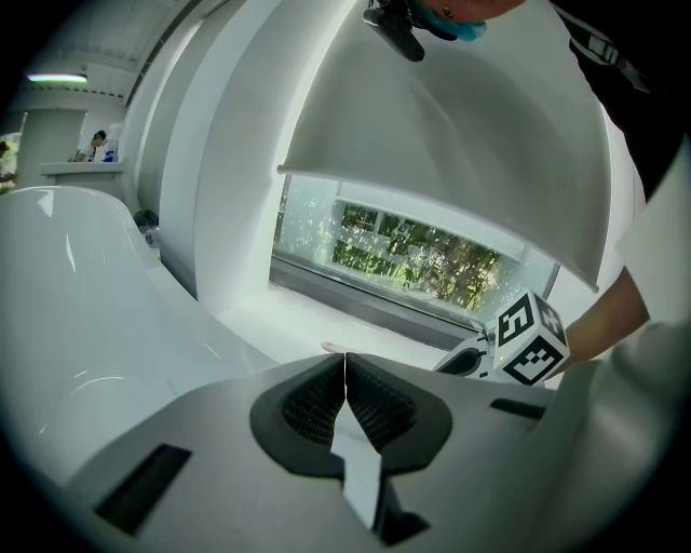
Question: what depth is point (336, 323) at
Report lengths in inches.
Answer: Approx. 15.8 inches

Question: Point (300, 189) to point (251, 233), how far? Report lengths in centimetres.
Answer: Approx. 45.9 centimetres

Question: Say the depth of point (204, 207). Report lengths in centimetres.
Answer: Approx. 20.4 centimetres

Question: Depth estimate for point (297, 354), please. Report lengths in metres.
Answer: Approx. 0.275 metres

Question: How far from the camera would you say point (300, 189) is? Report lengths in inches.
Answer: Approx. 26.5 inches

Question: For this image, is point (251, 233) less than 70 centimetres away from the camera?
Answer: Yes

